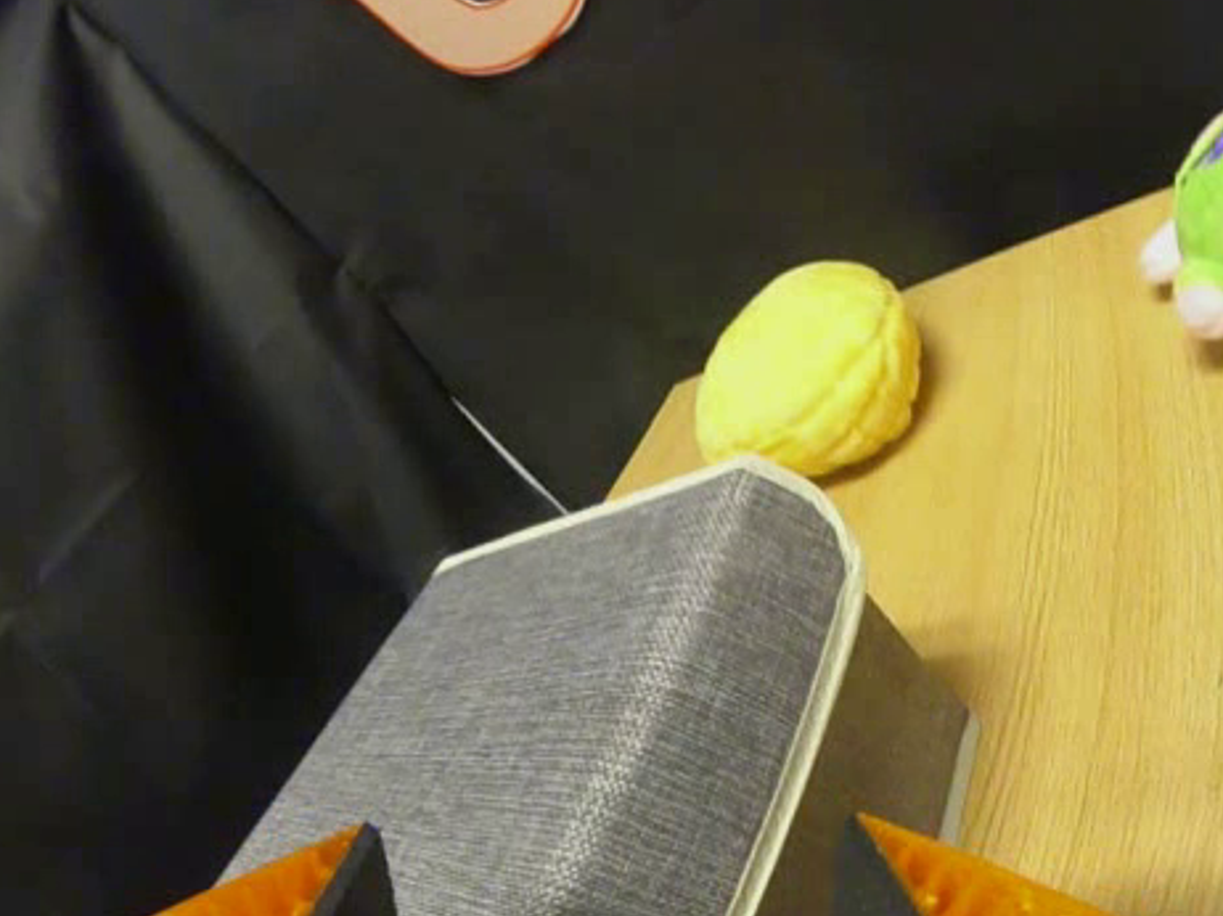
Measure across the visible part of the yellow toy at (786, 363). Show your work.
Physical span ≈ 13.6 cm
Endpoints: (710, 351), (921, 385)
Span in pixels = sqrt((921 - 710)^2 + (385 - 351)^2) = 214 px
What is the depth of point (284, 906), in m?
0.109
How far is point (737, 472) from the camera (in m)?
0.257
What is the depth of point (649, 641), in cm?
21.4
